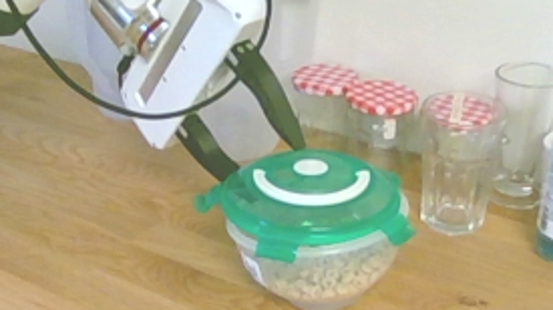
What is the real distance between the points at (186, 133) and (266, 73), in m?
0.11
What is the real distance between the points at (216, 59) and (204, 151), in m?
0.10
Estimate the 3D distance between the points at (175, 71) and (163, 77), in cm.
1.9
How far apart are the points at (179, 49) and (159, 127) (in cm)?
9.2
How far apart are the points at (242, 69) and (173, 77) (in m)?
0.08
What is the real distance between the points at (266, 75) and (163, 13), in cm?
10.4
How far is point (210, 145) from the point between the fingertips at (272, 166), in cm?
6.9
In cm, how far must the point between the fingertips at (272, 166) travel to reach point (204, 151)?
7.5
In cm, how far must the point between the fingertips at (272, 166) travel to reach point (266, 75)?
8.3
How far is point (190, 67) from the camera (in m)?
0.70
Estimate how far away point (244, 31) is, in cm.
65.8
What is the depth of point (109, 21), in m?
0.70
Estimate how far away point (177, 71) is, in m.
0.71
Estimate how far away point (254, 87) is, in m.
0.67
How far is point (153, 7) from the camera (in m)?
0.69
